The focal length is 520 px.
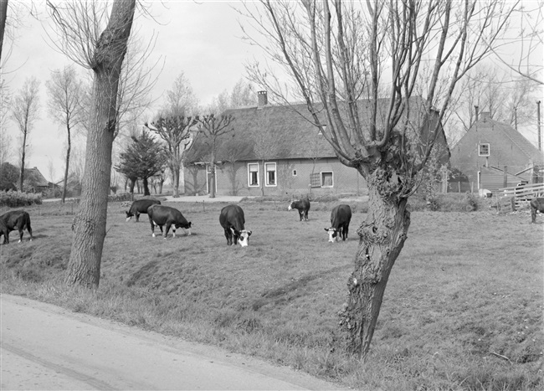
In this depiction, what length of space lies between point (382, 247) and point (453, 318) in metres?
4.49

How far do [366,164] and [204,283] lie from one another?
8398mm

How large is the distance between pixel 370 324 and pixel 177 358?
2509 mm

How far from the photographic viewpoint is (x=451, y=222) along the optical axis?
72.8 feet

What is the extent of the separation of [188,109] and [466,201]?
32571 millimetres

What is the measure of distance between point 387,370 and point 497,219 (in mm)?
18849

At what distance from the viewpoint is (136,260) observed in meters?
16.5

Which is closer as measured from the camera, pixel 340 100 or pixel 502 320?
pixel 340 100

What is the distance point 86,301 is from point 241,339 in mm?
3292

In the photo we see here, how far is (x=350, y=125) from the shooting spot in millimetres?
6621

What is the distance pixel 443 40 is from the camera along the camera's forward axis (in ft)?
19.6

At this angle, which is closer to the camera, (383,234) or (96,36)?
(383,234)

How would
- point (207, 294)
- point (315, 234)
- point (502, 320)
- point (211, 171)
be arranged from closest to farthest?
point (502, 320)
point (207, 294)
point (315, 234)
point (211, 171)

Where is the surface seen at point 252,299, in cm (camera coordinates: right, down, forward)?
(-48, 251, 1248)

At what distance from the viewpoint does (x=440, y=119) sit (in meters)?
6.34

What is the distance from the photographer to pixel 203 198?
144ft

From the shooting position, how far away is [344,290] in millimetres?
11828

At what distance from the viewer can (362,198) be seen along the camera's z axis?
35469mm

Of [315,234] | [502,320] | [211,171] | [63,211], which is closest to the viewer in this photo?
[502,320]

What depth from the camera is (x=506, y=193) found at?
30.6 meters

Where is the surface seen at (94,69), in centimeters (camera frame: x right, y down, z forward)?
(-359, -255, 1040)

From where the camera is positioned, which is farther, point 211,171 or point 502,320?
point 211,171

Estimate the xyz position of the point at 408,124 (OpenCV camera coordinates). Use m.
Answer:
(1.71, -0.89, 6.45)
